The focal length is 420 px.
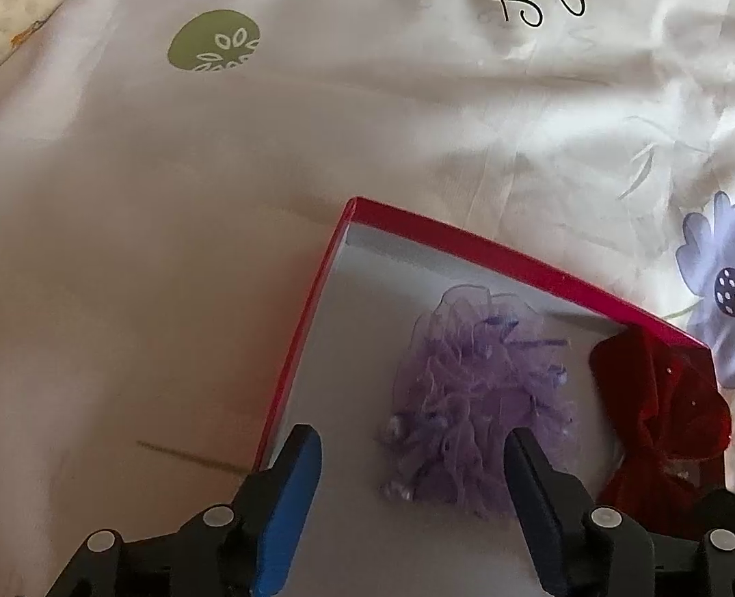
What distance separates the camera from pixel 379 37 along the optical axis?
0.710ft

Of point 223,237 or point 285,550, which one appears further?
point 223,237

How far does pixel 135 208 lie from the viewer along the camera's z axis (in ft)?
0.544

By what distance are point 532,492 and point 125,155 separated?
0.215 meters

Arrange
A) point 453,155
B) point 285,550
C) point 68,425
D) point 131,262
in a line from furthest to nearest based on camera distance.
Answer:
point 453,155 > point 131,262 > point 68,425 > point 285,550

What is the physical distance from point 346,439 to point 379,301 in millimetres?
56

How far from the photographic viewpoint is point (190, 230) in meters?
0.167

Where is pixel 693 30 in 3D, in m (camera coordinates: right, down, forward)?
(0.245, -0.221, 0.205)

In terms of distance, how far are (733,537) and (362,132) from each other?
0.210 meters

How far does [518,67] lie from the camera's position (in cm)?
22.6

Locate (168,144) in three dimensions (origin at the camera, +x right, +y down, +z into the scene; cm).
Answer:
(-9.8, -7.5, 18.0)

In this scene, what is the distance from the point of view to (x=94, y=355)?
136 millimetres

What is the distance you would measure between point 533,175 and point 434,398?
143mm

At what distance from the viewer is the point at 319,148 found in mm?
191

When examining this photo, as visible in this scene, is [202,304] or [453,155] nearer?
[202,304]

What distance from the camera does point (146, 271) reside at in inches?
6.12

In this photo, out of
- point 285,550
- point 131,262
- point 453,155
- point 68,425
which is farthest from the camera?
point 453,155

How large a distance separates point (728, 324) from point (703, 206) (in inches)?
3.53

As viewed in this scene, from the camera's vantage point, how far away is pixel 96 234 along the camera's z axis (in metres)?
0.157

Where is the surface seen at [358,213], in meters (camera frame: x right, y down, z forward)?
(-0.004, -0.034, 0.166)

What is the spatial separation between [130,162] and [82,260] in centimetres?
5.4

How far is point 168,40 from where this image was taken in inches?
7.94

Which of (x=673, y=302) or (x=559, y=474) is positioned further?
(x=673, y=302)
